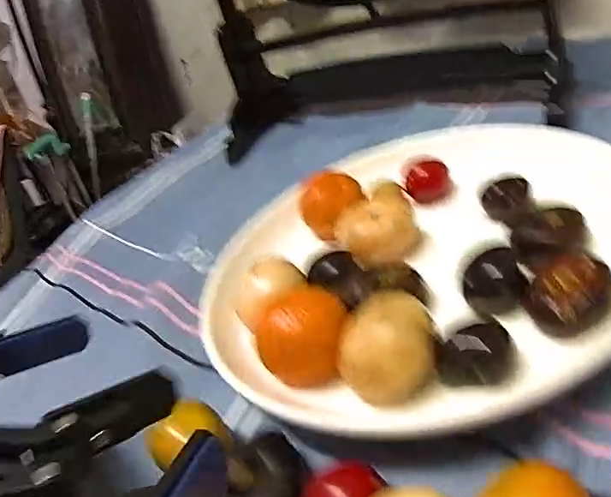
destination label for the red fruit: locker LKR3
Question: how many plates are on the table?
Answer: just one

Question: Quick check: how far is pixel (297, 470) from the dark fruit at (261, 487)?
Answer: ~1.7 centimetres

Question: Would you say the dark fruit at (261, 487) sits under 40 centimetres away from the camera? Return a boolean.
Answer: True

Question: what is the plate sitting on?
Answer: a table with a blue cloth

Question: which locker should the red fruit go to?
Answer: locker LKR3

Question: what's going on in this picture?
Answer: a black gripper is near a white plate of orange, pale, red and dark round fruit, with more fruit in front of it.

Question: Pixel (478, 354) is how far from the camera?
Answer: ~19.4 centimetres

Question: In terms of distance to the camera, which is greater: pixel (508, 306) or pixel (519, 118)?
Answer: Pixel (519, 118)

